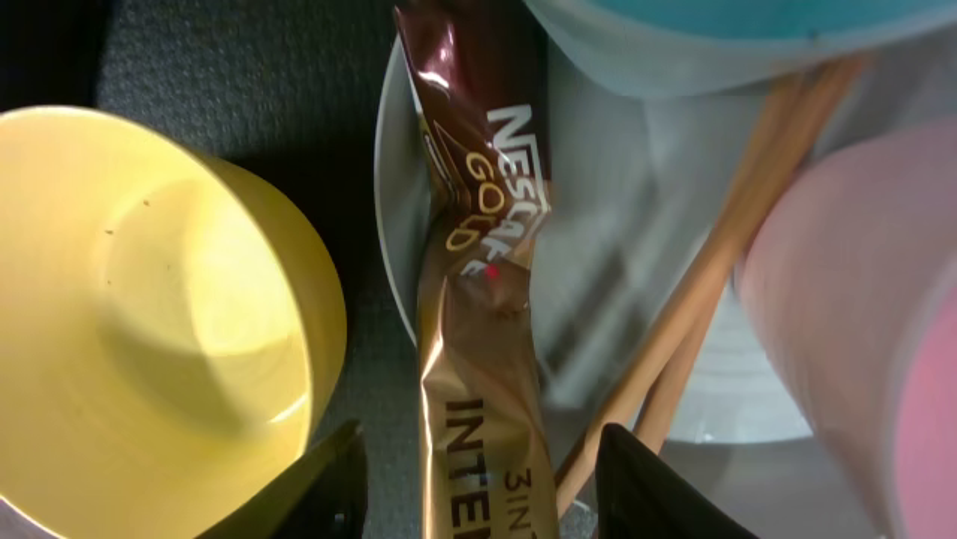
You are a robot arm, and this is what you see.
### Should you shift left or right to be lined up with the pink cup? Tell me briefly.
Should be right.

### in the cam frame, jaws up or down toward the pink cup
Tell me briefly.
Up, in its own frame.

